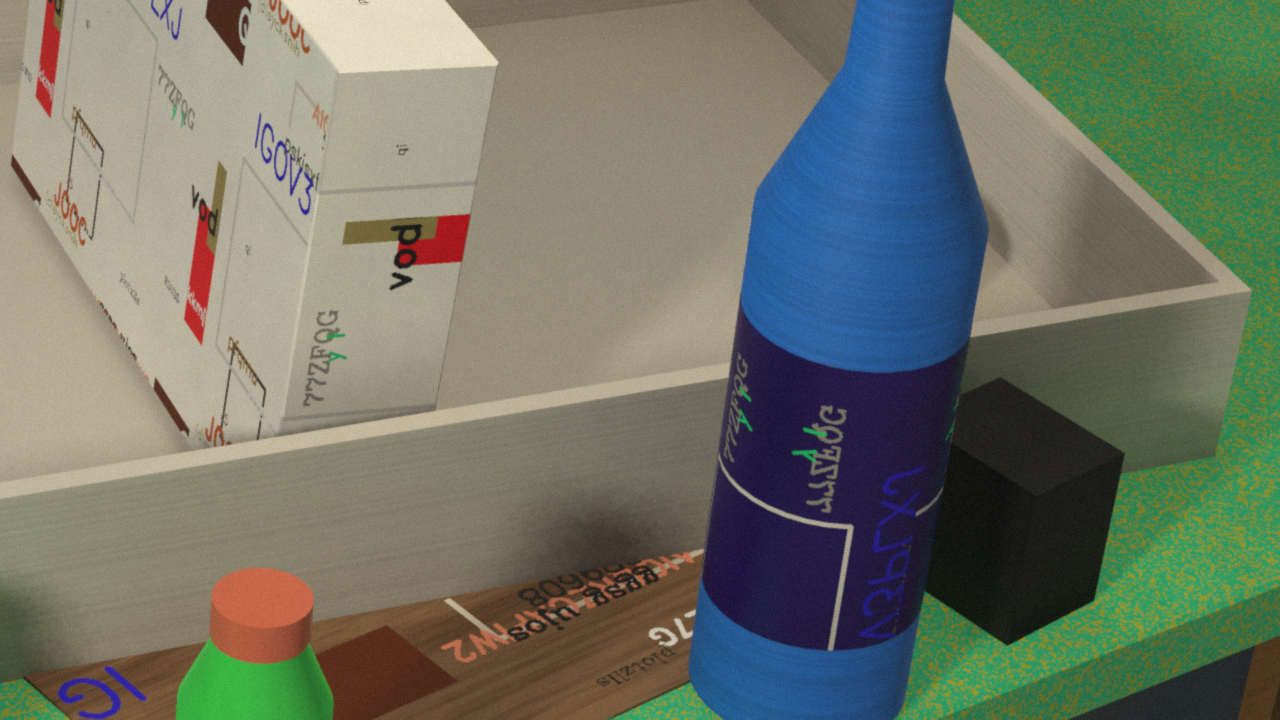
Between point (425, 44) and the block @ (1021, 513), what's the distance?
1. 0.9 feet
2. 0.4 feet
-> 1
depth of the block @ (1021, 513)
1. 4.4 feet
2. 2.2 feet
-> 1
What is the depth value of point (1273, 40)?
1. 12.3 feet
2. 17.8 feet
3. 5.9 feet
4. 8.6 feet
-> 3
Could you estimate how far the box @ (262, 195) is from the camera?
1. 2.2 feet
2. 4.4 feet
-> 2
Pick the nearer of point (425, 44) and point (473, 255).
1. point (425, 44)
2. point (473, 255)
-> 1
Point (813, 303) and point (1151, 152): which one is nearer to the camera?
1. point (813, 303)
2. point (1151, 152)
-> 1
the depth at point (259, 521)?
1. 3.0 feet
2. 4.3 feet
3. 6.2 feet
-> 2
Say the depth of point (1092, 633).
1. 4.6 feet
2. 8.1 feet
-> 1
